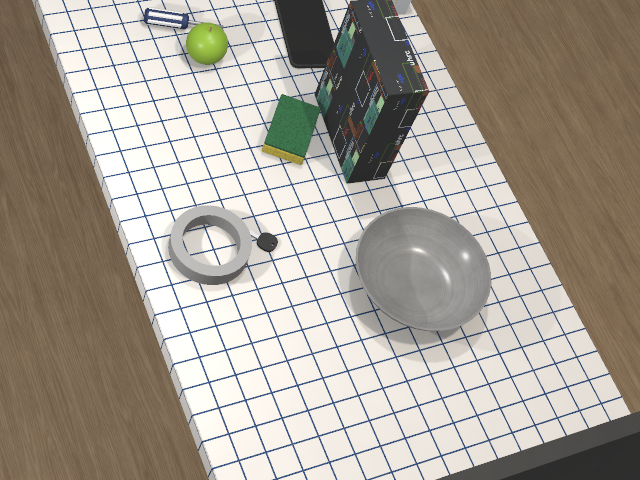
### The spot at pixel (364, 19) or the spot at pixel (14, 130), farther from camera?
the spot at pixel (14, 130)

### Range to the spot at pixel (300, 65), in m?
~1.80 meters

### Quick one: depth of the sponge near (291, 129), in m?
~1.71 meters

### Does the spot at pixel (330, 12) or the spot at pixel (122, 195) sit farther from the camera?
the spot at pixel (330, 12)

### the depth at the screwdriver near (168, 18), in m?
~1.76 meters

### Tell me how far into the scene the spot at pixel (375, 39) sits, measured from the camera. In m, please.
~1.59 meters

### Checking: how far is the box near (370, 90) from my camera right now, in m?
~1.59 meters

